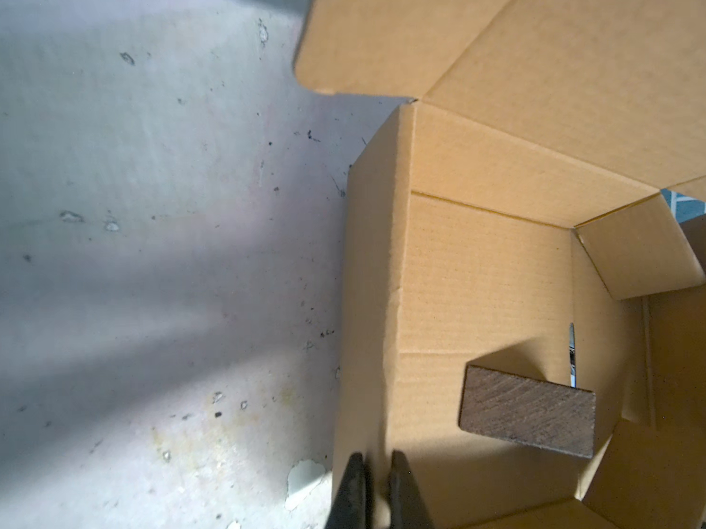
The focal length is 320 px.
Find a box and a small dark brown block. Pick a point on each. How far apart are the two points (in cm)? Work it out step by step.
Box: at (594, 89), depth ≈ 7.9 cm
Small dark brown block: at (515, 408), depth ≈ 16.2 cm
Offset in the image plane ≈ 10.6 cm
Depth offset = 16.2 − 7.9 = 8.3 cm
Straight-line distance = √(offset in the image plane² + depth offset²) = √(10.6² + 8.3²) = 13.5 cm
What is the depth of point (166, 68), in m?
0.105
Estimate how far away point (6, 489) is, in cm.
8.9
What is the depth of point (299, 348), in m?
0.140
